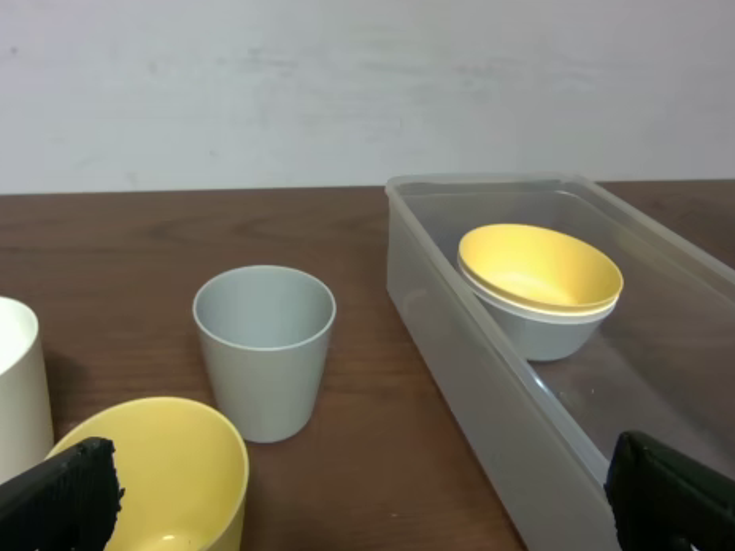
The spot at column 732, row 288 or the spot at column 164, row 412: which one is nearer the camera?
the spot at column 164, row 412
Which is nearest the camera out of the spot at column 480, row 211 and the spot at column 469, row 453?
the spot at column 469, row 453
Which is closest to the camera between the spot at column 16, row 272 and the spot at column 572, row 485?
the spot at column 572, row 485
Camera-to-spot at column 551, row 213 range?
roughly 18.0 inches
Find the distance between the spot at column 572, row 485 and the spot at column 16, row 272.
roughly 17.3 inches
